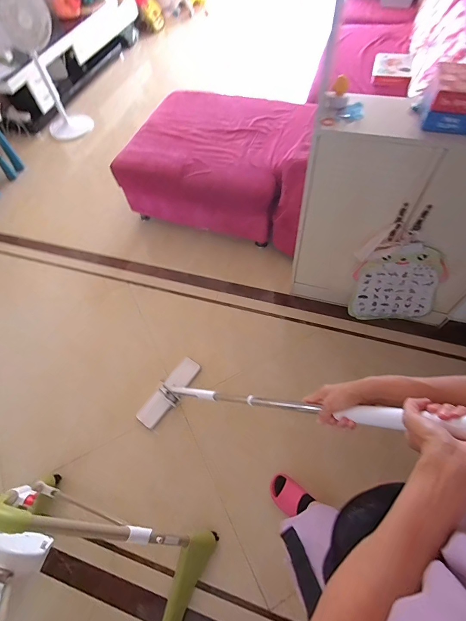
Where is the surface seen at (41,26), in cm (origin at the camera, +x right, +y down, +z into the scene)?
(-118.2, -176.1, 195.7)

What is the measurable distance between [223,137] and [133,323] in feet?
3.564

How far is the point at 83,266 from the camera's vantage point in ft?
5.948

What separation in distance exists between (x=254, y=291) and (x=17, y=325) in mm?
1373

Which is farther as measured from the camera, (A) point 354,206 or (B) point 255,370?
(B) point 255,370

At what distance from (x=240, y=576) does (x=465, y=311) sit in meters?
1.406

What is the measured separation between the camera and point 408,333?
1.525 metres

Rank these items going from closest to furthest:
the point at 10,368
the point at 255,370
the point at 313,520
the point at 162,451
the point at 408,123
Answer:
1. the point at 313,520
2. the point at 408,123
3. the point at 162,451
4. the point at 255,370
5. the point at 10,368

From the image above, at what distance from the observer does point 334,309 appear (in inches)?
62.50

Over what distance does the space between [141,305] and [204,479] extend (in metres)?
0.894

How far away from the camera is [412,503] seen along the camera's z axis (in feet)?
1.055

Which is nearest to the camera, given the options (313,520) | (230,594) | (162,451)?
(313,520)

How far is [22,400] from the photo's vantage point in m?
1.626

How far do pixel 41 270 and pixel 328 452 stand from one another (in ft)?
5.873

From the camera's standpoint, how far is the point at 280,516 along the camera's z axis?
3.835ft

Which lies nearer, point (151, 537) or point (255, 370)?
point (151, 537)

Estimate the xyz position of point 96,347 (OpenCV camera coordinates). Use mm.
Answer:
(-729, 199, 1686)

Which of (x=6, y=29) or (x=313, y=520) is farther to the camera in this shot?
(x=6, y=29)

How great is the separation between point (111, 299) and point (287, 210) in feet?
3.446

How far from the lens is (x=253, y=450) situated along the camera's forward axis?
1.286m

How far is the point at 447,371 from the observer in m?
1.437

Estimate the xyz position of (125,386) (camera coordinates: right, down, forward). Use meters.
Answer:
(-0.486, 0.342, 1.431)

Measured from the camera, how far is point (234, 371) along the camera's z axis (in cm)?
152.0
